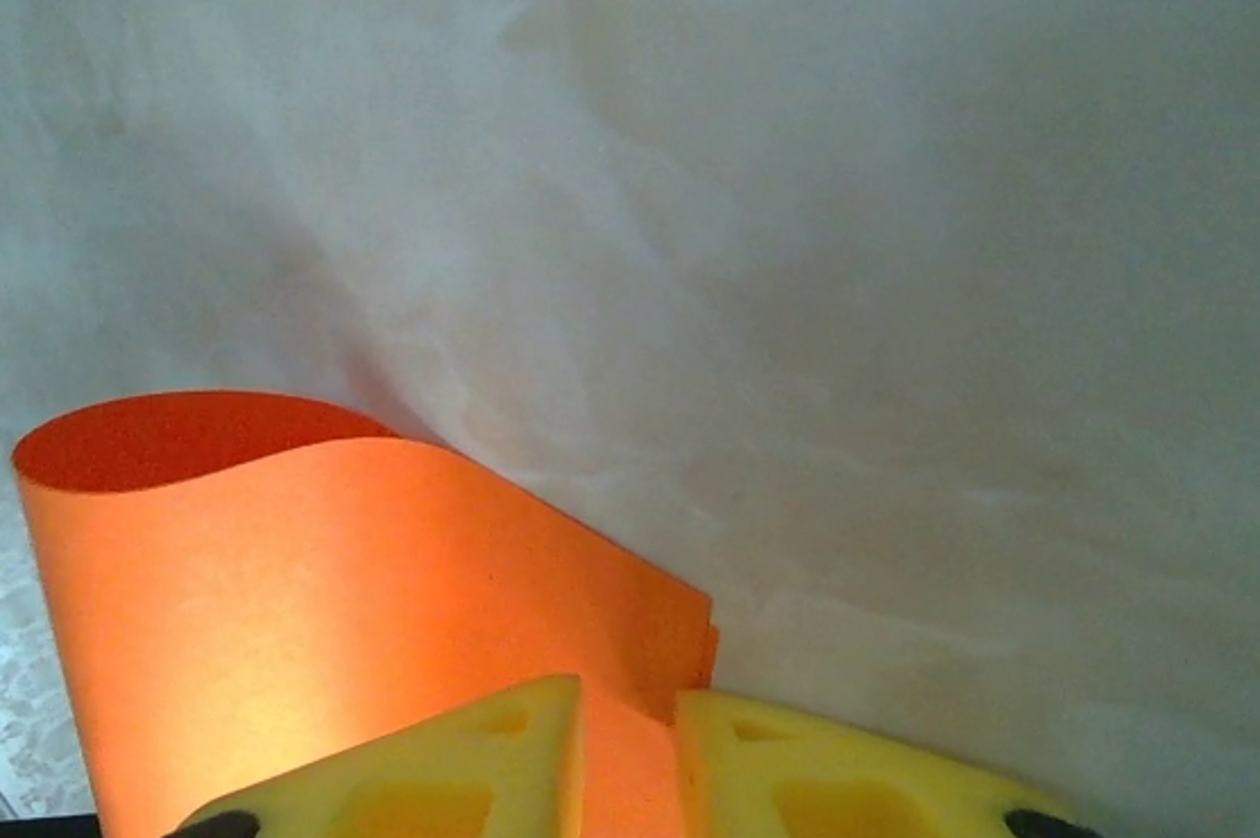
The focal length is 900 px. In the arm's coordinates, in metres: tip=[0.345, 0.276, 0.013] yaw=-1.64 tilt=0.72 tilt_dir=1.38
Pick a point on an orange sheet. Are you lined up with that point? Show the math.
Orange sheet: pixel (279, 578)
Going straight down, the gripper lands at: (640, 719)
Error right in the image ≈ -0.036 m
Error up in the image ≈ 0.012 m
Image right, in the arm's axes = (cos(yaw), sin(yaw)) = (cos(-1.64), sin(-1.64)) = (-0.069, -0.998)
Image up, in the arm's axes = (-sin(yaw), cos(yaw)) = (0.998, -0.069)
Move = error right · image right + error up · image up = -0.036 · (-0.069, -0.998) + 0.012 · (0.998, -0.069) = (0.014, 0.035) m
Target = tip + move = (0.345, 0.276) + (0.014, 0.035) = (0.359, 0.311) m
Length of the move = √(0.014² + 0.035²) = 0.038 m
Lined up (within 0.02 m)? 0.038 ≥ 0.02, so no
